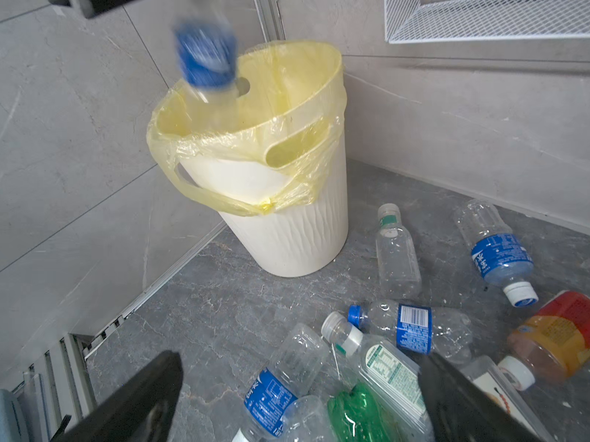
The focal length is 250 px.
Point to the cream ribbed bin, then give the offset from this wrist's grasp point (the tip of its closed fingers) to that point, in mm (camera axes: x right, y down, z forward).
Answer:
(294, 237), offset (-2, -27, 289)

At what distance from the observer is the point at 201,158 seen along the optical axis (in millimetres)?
259

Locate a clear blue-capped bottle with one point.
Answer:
(207, 61)

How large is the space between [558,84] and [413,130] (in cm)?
21.8

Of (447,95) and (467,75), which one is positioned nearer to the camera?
(467,75)

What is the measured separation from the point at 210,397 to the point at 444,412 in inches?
15.94

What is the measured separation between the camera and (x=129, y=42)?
432mm

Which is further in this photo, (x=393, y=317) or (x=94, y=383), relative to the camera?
(x=94, y=383)

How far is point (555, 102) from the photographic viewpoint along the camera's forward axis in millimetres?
348

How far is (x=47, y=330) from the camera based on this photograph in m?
0.506

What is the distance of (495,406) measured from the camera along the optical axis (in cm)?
6.4

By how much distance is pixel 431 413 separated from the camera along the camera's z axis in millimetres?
85

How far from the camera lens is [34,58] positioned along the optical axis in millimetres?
366

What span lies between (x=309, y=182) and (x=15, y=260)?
1.718ft

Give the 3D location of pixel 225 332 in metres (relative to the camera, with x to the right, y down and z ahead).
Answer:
(-0.124, 0.186, 0.445)

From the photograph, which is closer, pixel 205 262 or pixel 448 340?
pixel 448 340

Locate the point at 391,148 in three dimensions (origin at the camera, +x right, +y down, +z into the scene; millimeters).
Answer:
(231, -162, 585)

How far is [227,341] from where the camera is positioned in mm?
432

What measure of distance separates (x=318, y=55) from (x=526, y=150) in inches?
14.77
